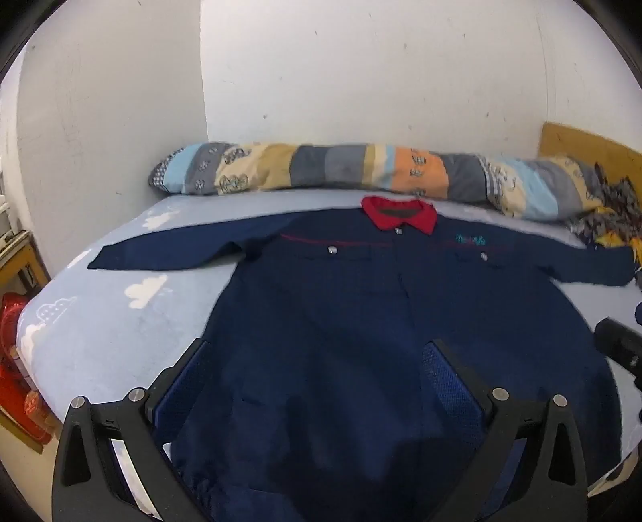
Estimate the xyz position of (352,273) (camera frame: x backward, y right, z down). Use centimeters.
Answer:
(-34.1, 4.7, 0.7)

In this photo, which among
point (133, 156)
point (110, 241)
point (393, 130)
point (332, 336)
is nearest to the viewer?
point (332, 336)

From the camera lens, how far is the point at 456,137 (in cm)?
97.5

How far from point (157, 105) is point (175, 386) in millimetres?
1198

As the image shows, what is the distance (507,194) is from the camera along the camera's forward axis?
55.1 cm

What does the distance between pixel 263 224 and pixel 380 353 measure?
0.37 meters

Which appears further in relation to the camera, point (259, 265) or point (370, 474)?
point (259, 265)

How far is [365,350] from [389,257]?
0.18 metres

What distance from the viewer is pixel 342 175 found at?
68.8cm

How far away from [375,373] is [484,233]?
1.360 feet

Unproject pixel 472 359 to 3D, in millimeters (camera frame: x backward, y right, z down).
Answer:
(-212, 162, 95)

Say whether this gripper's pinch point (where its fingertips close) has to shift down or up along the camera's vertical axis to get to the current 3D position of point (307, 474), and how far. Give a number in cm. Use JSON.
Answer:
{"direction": "down", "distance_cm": 12.2}

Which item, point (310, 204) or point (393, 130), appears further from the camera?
point (393, 130)

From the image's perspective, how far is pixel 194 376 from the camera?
0.09 m

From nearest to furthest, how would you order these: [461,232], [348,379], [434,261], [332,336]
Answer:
[348,379] → [332,336] → [434,261] → [461,232]

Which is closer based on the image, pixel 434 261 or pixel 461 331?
pixel 461 331

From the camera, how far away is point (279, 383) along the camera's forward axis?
0.690 feet

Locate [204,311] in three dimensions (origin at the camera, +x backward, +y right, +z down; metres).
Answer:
(-0.306, -0.156, 0.059)

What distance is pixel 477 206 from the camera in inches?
24.85

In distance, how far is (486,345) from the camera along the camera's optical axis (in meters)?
0.22

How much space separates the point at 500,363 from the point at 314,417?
7.93 inches

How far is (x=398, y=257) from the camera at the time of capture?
14.66 inches

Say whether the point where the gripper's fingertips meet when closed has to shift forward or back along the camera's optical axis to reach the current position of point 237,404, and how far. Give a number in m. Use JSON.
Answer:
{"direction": "forward", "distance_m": 0.060}

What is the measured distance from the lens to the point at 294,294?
31.2 centimetres

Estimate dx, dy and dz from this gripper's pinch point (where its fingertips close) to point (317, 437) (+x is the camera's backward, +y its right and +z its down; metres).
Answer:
(-0.036, -0.001, 0.102)

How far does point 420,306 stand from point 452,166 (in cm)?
55.5

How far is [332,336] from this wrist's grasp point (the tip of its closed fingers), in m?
0.13
